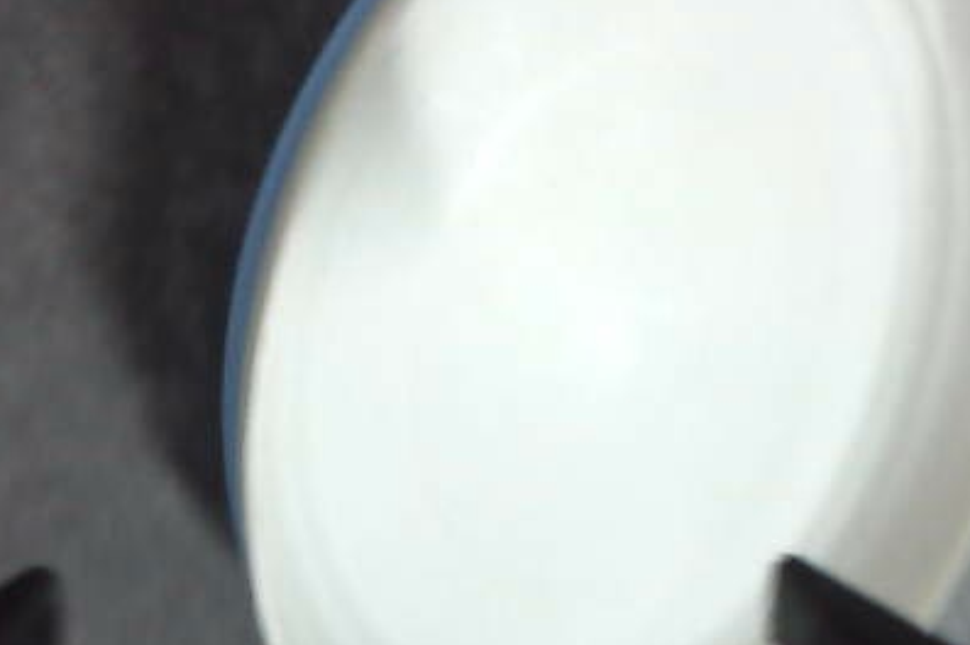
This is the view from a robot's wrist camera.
* **fingers to the white plate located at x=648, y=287 forward along the approach axis:** 4.2 inches
* **claw alignment to the white plate:** right: 1.8 inches, then up: 0.0 inches
